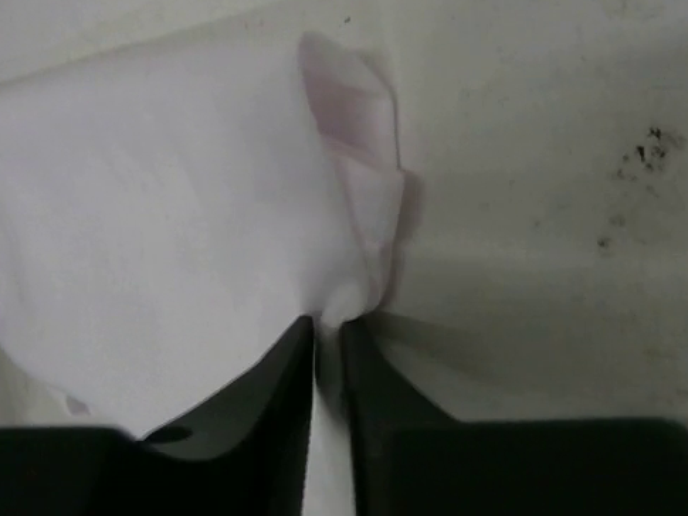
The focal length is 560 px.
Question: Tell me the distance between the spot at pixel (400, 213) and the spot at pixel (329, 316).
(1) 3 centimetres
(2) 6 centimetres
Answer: (1) 3 centimetres

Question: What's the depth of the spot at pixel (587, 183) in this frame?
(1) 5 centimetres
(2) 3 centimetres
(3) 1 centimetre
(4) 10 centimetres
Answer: (4) 10 centimetres

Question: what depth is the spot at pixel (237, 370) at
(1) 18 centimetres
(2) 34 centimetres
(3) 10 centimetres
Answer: (1) 18 centimetres

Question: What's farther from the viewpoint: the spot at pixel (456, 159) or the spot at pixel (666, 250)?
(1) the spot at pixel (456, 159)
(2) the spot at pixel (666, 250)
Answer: (1) the spot at pixel (456, 159)

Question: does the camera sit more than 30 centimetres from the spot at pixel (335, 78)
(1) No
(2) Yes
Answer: (1) No

